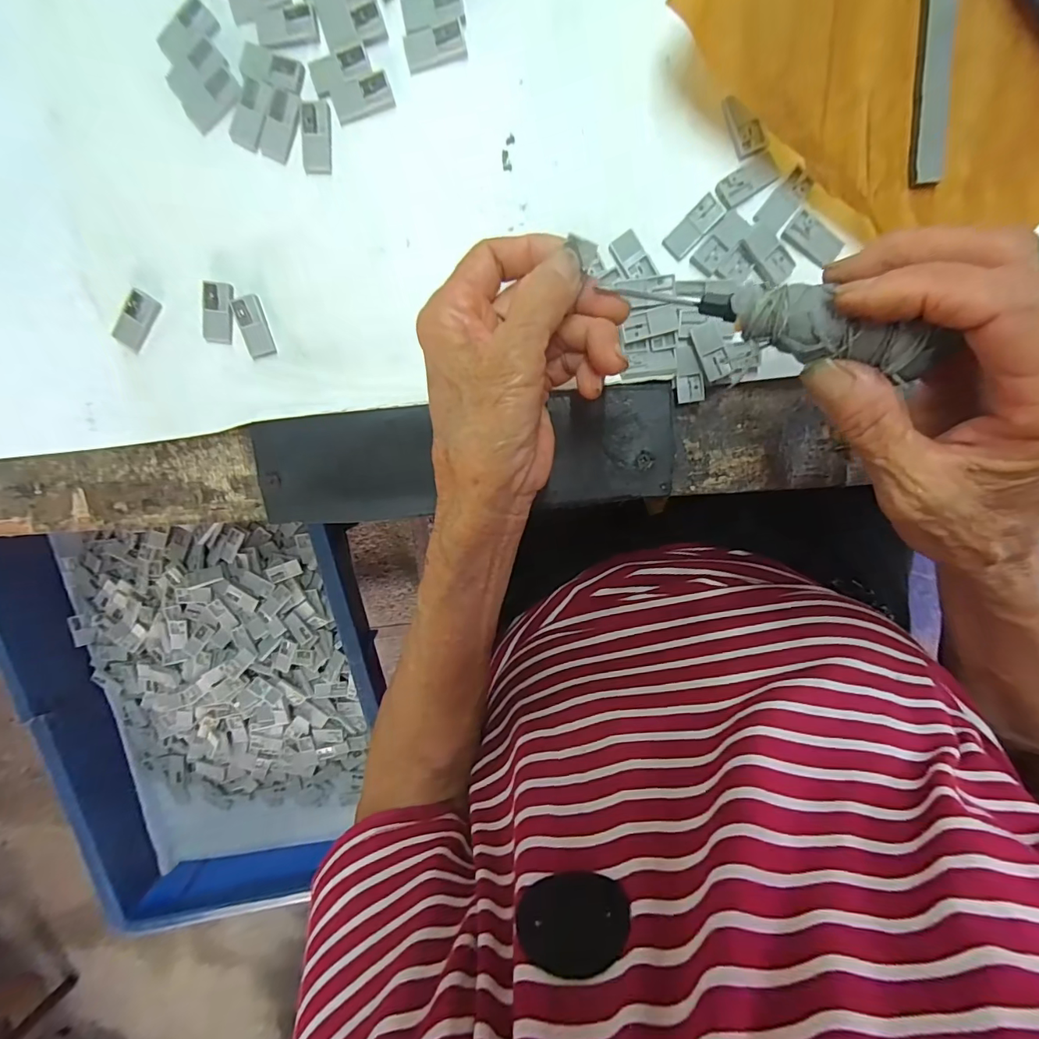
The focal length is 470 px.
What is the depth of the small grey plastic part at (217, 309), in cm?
23.5
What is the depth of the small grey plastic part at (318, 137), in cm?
22.2
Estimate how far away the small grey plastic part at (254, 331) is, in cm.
23.7
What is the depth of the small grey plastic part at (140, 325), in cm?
23.7
